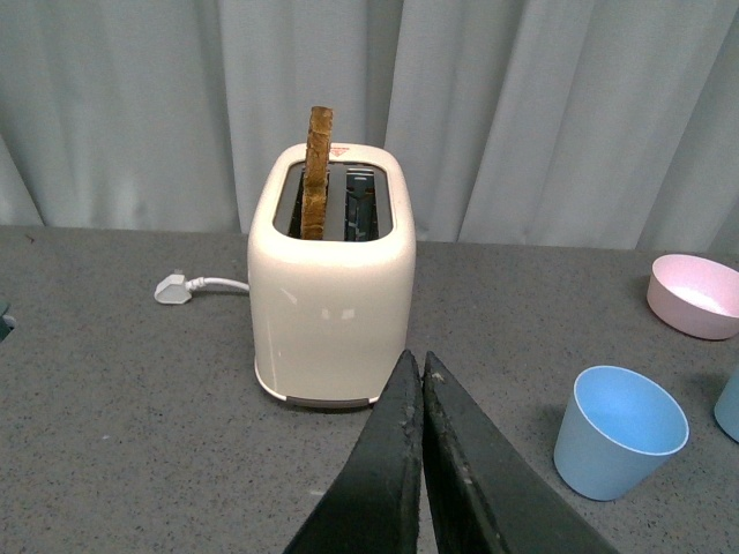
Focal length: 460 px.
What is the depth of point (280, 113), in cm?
54.9
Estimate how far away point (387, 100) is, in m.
0.556
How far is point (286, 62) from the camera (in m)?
0.516
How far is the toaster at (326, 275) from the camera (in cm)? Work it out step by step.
True span ≈ 12.0 cm
Opposite edges: (248, 275), (412, 275)
Apparent span = 412 - 248 = 164 px
Distance = focal length × true span / apparent span = 460 × 12.0 / 164 = 33.7 cm
